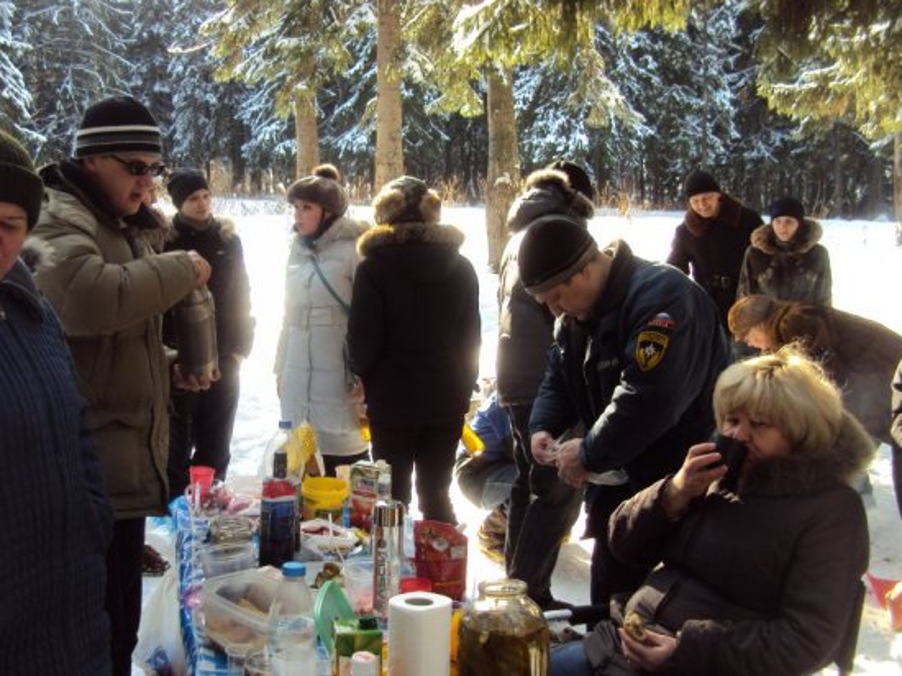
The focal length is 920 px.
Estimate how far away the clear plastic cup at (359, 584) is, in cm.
250.2
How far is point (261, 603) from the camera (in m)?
2.346
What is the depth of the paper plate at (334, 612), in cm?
214.5
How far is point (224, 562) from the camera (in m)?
2.717
